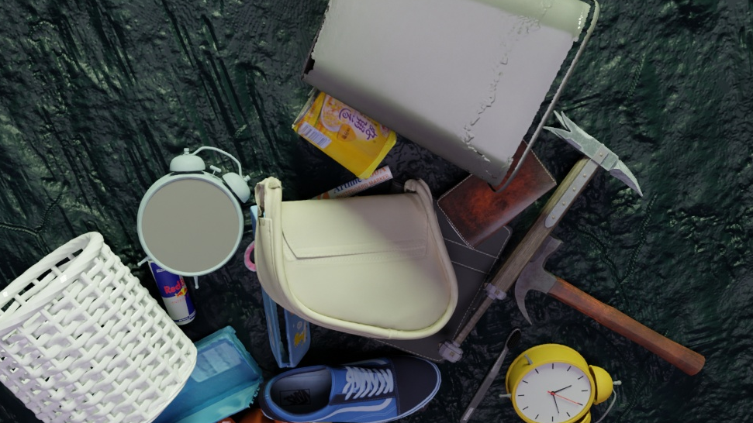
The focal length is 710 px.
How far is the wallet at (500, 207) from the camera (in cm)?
81.7
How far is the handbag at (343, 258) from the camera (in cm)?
81.1
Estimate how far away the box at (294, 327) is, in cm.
86.0
